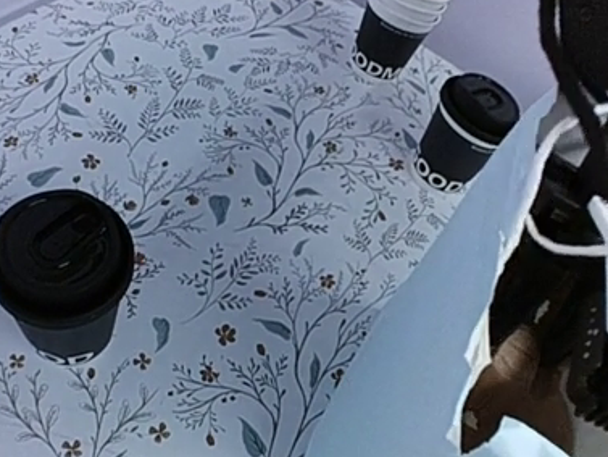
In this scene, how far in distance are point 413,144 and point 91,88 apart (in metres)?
0.358

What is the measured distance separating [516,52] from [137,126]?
55.6cm

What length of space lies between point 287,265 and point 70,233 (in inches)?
8.47

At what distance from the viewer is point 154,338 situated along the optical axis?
39.4cm

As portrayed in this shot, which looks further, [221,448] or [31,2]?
[31,2]

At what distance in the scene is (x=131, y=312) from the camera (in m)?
0.400

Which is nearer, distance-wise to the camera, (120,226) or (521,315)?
(521,315)

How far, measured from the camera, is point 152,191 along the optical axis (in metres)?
0.469

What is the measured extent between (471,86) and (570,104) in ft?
1.179

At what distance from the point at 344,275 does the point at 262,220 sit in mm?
87

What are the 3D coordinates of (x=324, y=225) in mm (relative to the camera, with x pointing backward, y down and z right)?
(-506, -3, 19)

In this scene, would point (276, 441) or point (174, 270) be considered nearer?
point (276, 441)

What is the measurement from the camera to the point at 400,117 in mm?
639

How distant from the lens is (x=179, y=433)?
358 millimetres

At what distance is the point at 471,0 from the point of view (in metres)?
0.735

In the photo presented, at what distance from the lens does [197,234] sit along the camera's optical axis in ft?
1.504

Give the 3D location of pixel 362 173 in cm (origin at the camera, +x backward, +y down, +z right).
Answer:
(-56.2, -5.6, 6.0)

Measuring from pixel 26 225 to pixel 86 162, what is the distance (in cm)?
19.6

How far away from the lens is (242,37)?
0.639 metres

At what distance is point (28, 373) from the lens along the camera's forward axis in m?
0.346

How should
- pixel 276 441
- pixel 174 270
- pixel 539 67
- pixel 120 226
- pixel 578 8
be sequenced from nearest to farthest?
pixel 578 8 → pixel 120 226 → pixel 276 441 → pixel 174 270 → pixel 539 67

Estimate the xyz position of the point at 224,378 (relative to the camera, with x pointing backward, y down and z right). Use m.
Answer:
(-0.393, 0.111, -0.058)

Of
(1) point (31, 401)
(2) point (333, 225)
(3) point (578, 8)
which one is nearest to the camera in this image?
(3) point (578, 8)
